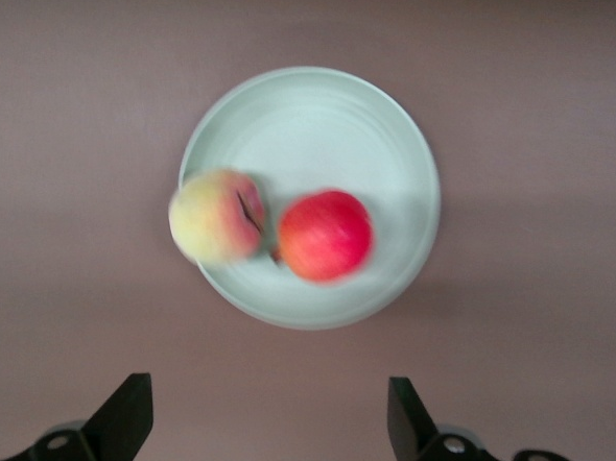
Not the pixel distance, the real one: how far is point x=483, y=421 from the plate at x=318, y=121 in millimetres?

Around 341 millimetres.

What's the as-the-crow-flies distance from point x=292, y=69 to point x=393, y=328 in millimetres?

That's roughly 255 millimetres.

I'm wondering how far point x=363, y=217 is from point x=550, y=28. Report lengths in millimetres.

Looks like 229 millimetres.

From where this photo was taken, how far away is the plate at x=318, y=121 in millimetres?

Close to 362 millimetres.

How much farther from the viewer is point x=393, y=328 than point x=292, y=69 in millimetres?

It's 61 millimetres farther away.

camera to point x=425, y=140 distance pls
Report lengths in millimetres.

Approximately 365 millimetres.

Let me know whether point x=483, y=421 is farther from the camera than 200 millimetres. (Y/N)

Y

